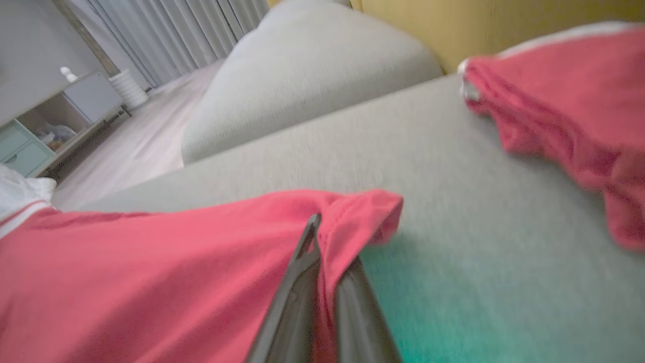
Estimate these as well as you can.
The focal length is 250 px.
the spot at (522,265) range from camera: 108 mm
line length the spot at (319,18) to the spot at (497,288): 882 mm
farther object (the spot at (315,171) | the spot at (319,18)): the spot at (319,18)
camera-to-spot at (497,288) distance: 105 mm
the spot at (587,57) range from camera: 138 mm
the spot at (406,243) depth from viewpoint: 130 mm
